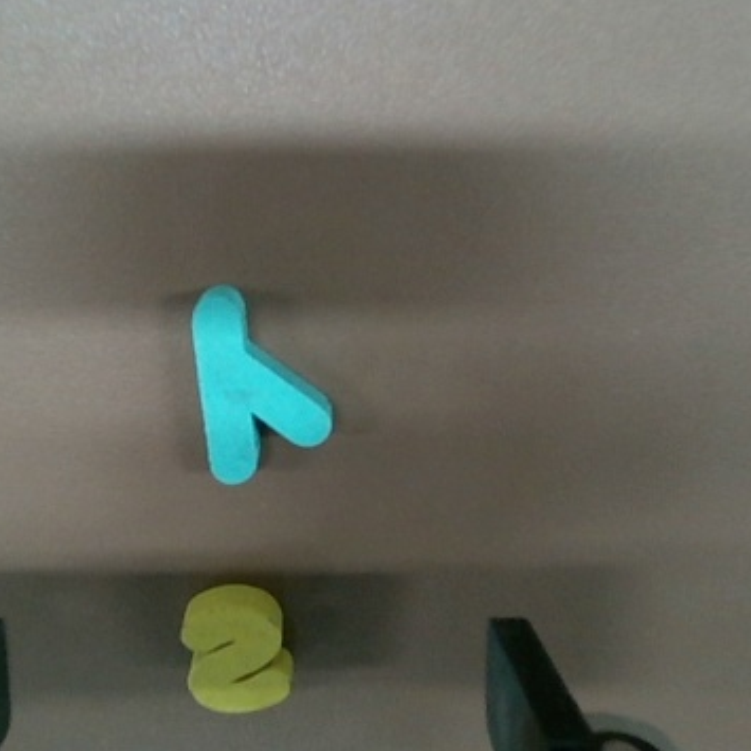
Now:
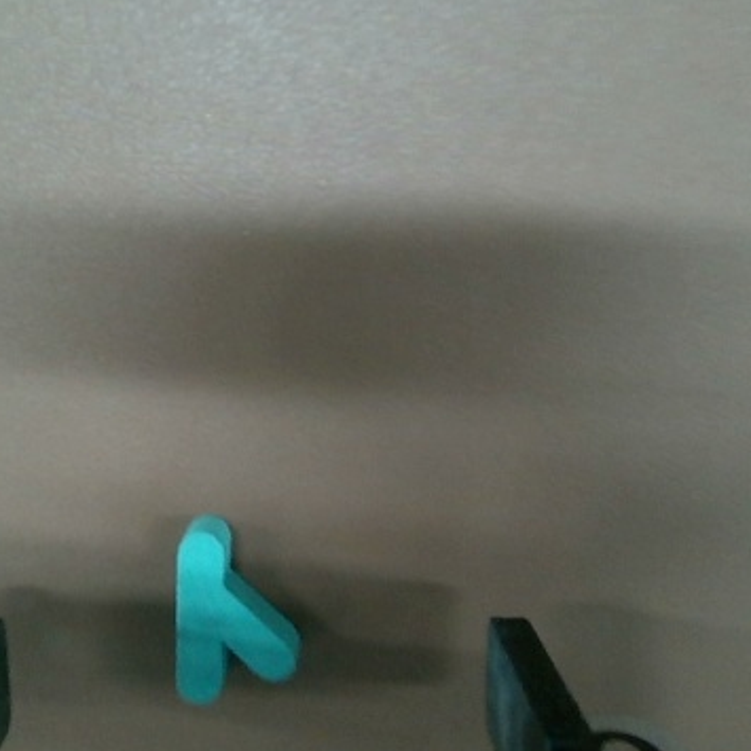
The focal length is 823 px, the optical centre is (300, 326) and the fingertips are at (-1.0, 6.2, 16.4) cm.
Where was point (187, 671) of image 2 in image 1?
[219, 449]
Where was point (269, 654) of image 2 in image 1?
[302, 416]
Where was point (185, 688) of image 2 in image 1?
[219, 469]
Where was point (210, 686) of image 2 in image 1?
[244, 463]
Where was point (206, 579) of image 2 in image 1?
[226, 347]
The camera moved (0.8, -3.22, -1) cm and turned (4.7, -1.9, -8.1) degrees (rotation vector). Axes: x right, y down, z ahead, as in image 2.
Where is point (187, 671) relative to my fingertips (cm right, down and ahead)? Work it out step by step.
Same point in image 1: (219, 449)
Lens distortion: small
With the camera's turn undone = (219, 449) rotated by (-4.7, 1.9, 8.1) degrees = (224, 507)
Shift in y = 507 − 671 = -164 px
Pixels from centre = 507 − 326 = 181 px
Depth = (focal length × move down − pixels from centre × move ahead) / shift = (823 × (-3.22) − 181 × (-1)) / (-164) = (-2650.06 − (-181)) / (-164) = -2469.06 / (-164) = 15.1 cm
Right of the camera = (x − centre x) × depth / focal length = (187 − 300) × 15.1 / 823 = -2.1 cm
Down from the camera = (y − centre y) × depth / focal length = (671 − 326) × 15.1 / 823 = 6.3 cm
From the fingertips = (right, down, depth) − fingertips = (-2.1, 6.3, 15.1) − (-1.0, 6.2, 16.4) = (-1.1, 0.1, -1.3) cm
Is that point where the fingertips would close? yes
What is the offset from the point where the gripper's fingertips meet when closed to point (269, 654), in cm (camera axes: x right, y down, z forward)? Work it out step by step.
Same point in image 1: (302, 416)
Lens distortion: small
With the camera's turn undone = (302, 416) rotated by (-4.7, 1.9, 8.1) degrees = (312, 486)
Shift in y = 486 − 654 = -168 px
Pixels from centre = 486 − 326 = 160 px
Depth = (focal length × move down − pixels from centre × move ahead) / shift = (823 × (-3.22) − 160 × (-1)) / (-168) = (-2650.06 − (-160)) / (-168) = -2490.06 / (-168) = 14.8 cm
Right of the camera = (x − centre x) × depth / focal length = (269 − 300) × 14.8 / 823 = -0.6 cm
Down from the camera = (y − centre y) × depth / focal length = (654 − 326) × 14.8 / 823 = 5.9 cm
From the fingertips = (right, down, depth) − fingertips = (-0.6, 5.9, 14.8) − (-1.0, 6.2, 16.4) = (0.4, -0.3, -1.6) cm
Is that point where the fingertips would close? yes
